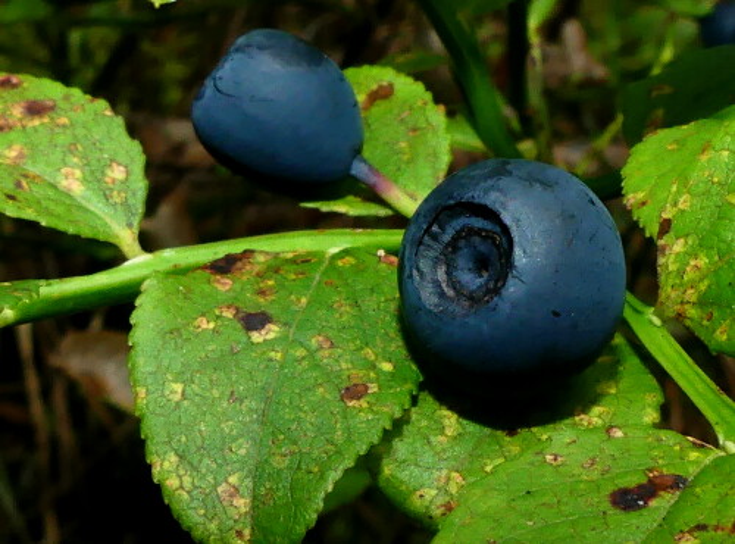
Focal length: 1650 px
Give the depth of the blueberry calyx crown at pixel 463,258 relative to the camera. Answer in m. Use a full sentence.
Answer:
The blueberry calyx crown at pixel 463,258 has a depth from the camera of 0.056 m.
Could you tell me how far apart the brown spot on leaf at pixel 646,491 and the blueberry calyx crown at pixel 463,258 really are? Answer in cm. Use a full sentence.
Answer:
Going straight from the brown spot on leaf at pixel 646,491 to the blueberry calyx crown at pixel 463,258 covers 1.0 cm.
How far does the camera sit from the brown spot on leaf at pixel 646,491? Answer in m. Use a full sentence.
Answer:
Seen from the camera, the brown spot on leaf at pixel 646,491 lies at a depth of 0.055 m.
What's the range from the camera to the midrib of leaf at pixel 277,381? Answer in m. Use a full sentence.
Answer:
The midrib of leaf at pixel 277,381 sits 0.058 m from the camera.
